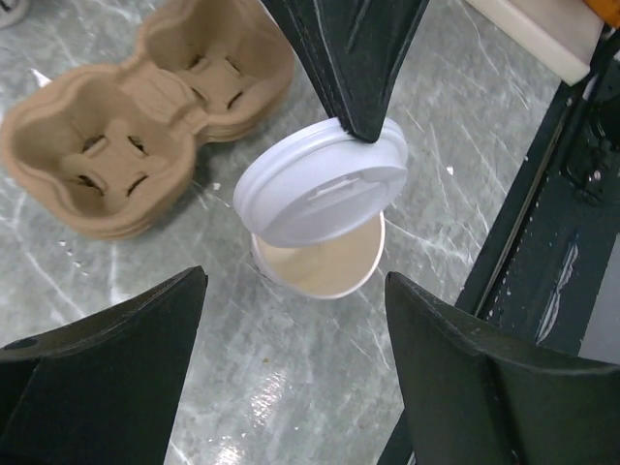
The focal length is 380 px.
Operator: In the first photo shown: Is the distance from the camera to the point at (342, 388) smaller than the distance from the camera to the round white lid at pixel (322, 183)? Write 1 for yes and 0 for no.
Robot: 0
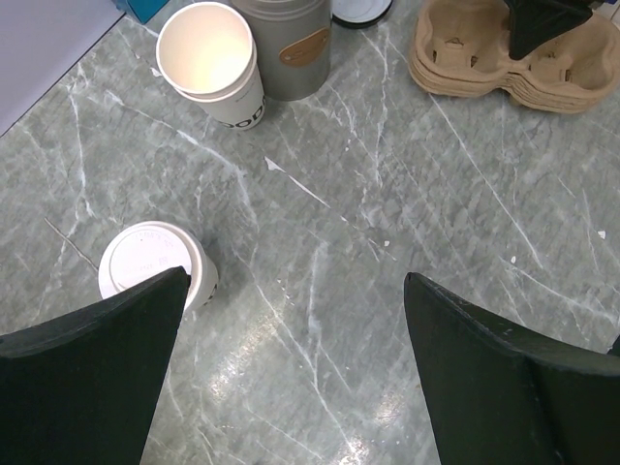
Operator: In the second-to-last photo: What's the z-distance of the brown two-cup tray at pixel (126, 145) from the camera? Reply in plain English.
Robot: Seen from the camera, the brown two-cup tray at pixel (126, 145) lies at a depth of 0.290 metres.
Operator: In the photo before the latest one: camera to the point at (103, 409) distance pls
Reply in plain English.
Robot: The distance from the camera to the point at (103, 409) is 0.079 metres.
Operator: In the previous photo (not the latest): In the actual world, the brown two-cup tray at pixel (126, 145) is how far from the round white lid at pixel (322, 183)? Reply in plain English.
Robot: The actual distance between the brown two-cup tray at pixel (126, 145) and the round white lid at pixel (322, 183) is close to 0.209 metres.
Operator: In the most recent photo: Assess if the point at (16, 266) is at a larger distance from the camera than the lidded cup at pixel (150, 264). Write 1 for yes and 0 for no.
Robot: 1
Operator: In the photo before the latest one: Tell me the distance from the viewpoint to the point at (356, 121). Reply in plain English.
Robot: From where the picture was taken, the point at (356, 121) is about 0.144 metres away.
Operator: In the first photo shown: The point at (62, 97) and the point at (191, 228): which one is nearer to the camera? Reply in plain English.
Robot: Between the point at (62, 97) and the point at (191, 228), the one closer to the camera is the point at (62, 97).
